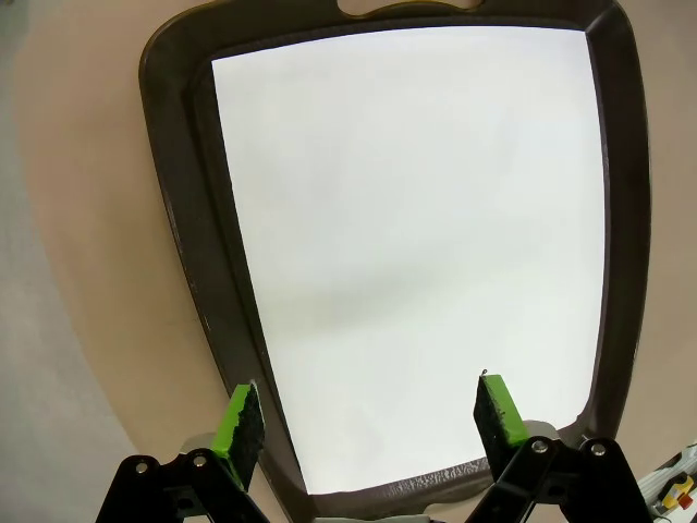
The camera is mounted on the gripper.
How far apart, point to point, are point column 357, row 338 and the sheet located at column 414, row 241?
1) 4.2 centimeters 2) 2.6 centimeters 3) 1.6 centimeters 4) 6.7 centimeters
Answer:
4
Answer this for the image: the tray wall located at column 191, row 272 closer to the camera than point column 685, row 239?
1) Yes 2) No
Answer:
1
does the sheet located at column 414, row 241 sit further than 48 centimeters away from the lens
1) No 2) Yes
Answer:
1
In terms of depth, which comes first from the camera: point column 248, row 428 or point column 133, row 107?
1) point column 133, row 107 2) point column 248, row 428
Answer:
2
